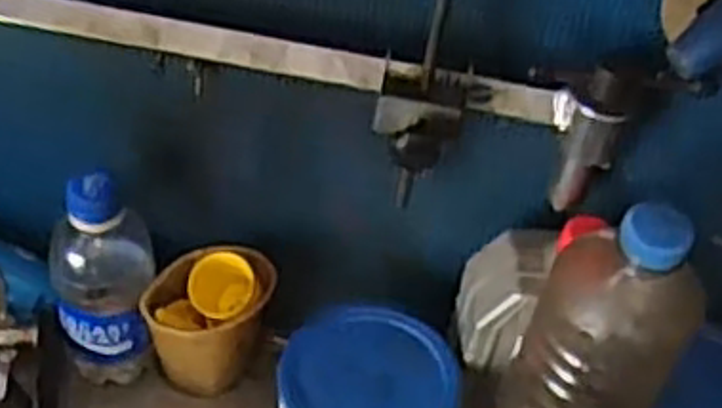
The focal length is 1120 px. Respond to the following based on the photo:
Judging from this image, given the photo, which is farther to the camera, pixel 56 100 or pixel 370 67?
pixel 56 100

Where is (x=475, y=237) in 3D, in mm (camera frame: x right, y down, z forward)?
(67, 20, 667)

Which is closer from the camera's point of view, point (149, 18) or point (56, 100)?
point (149, 18)

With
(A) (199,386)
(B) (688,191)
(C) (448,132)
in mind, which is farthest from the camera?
(A) (199,386)

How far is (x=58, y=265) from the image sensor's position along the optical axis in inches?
25.94

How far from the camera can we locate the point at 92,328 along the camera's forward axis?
678mm

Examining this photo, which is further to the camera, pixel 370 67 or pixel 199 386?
pixel 199 386

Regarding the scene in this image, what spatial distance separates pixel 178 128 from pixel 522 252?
0.22 meters

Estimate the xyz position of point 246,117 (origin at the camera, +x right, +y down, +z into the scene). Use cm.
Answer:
(-6.6, -5.0, 64.9)

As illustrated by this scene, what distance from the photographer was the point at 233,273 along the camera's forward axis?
67.9cm

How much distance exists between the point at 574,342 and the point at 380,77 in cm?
16.6

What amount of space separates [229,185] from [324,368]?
13.3 cm

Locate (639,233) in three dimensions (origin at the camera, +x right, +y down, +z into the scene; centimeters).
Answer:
(12.2, 1.3, 49.9)

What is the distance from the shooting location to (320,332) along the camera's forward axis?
662mm

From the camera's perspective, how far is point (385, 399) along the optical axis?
0.64 metres

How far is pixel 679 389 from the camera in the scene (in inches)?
27.22

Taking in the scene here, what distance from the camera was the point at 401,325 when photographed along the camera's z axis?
2.193 ft

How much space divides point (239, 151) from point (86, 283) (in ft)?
0.39

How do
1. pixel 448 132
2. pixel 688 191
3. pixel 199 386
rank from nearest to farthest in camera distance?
pixel 448 132, pixel 688 191, pixel 199 386

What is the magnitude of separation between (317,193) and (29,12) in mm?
199

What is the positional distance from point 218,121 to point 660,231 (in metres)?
0.27

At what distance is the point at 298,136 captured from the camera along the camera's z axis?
0.65 m

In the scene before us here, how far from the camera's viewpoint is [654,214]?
50.1 centimetres
